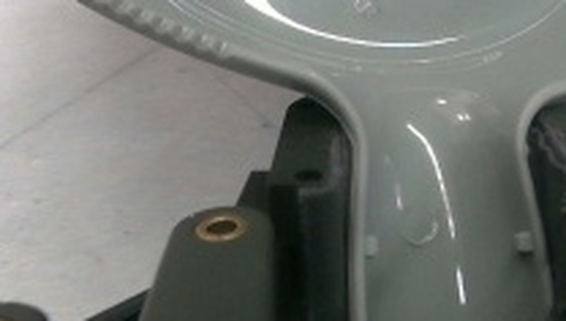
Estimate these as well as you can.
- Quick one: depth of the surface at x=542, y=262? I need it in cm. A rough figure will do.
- about 9 centimetres
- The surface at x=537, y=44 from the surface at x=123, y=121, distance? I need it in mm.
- about 119 millimetres
